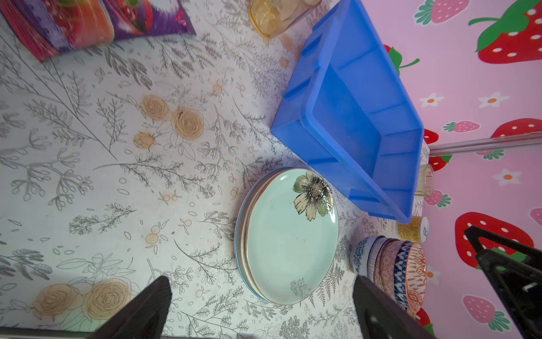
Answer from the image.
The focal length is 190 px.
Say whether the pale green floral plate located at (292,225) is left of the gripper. no
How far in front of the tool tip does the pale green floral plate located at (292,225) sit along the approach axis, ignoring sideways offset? About 193 mm along the axis.
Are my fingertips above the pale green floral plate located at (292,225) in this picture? No.
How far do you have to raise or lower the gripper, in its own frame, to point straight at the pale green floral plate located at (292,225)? Move 124 mm down.
